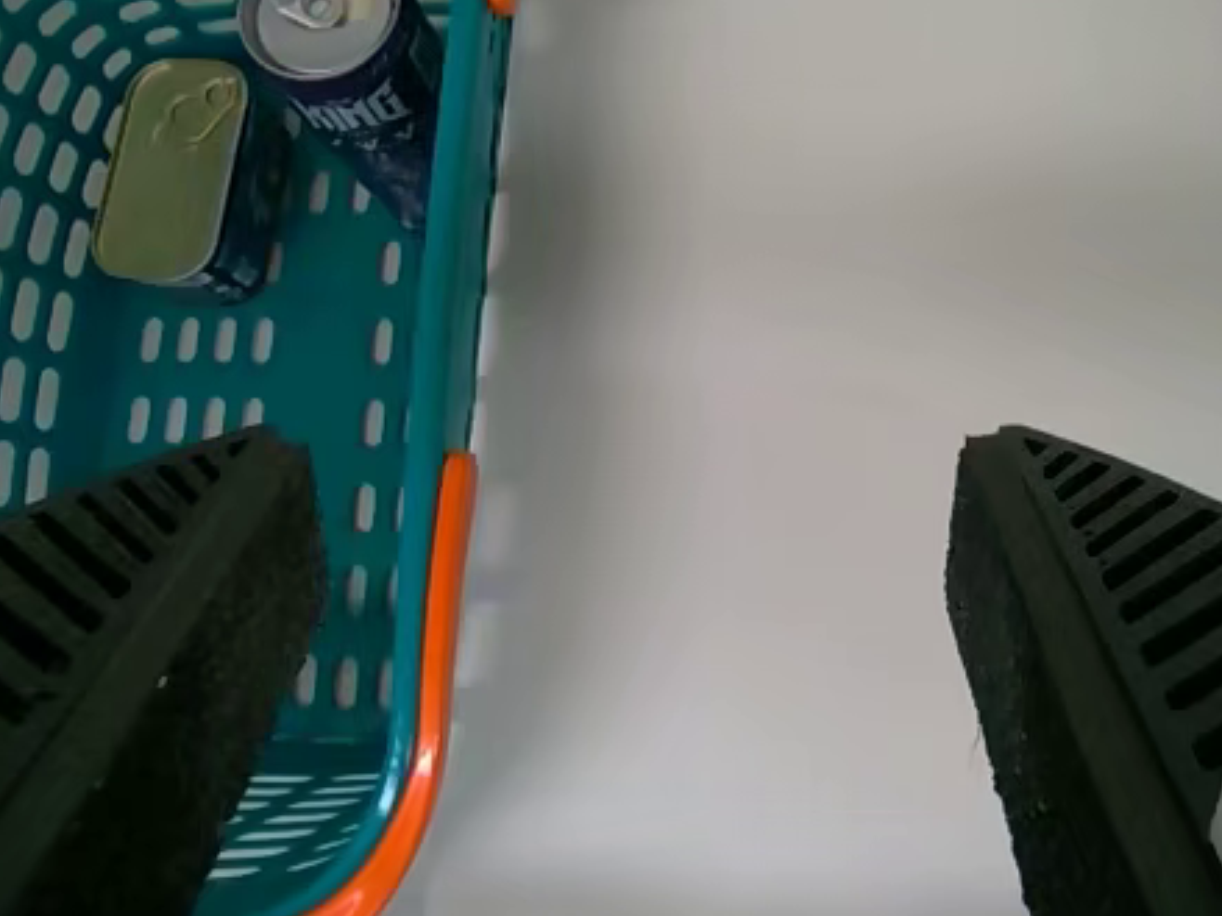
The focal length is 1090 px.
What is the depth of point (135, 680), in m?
0.079
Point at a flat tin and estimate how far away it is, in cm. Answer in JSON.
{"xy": [171, 176], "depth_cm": 45.7}
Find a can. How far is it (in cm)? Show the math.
Position in the image: (327, 9)
Opposite edges: (307, 122), (429, 25)
Size in pixels = √((429 − 307)² + (122 − 25)²) = 156 px
True size ≈ 5.3 cm
Depth = focal length × true size / size in pixels = 1090 × 5.3 / 156 = 37.0 cm
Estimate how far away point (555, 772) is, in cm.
30.9
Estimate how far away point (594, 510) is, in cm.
32.6
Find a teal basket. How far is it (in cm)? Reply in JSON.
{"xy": [455, 265], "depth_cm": 27.9}
